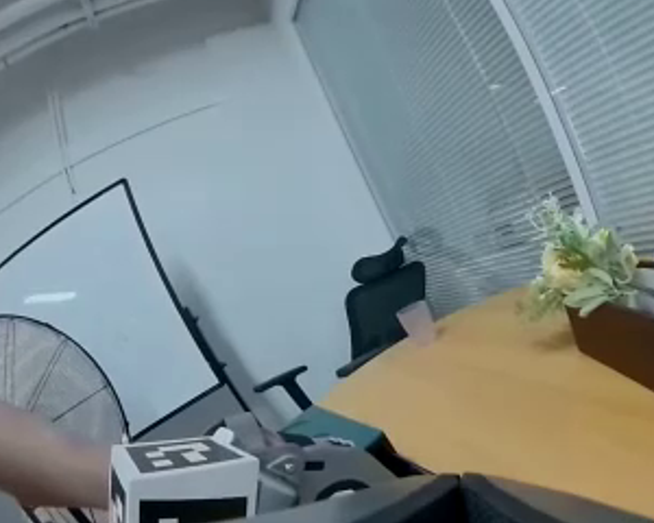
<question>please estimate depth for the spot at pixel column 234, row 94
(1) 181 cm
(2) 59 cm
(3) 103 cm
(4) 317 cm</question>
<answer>1</answer>
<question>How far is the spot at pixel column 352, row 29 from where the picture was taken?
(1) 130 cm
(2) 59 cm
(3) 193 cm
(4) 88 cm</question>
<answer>1</answer>
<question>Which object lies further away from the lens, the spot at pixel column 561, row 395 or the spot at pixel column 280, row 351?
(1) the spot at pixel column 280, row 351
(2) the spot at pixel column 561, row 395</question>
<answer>1</answer>
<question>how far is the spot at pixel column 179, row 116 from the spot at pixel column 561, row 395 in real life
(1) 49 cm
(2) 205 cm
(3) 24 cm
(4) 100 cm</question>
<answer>2</answer>
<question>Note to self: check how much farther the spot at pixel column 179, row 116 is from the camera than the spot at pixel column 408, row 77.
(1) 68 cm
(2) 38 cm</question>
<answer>1</answer>
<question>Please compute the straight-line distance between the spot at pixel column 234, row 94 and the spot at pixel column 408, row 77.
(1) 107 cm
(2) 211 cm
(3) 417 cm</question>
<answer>1</answer>
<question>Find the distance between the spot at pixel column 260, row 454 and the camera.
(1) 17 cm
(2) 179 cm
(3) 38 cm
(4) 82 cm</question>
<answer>1</answer>
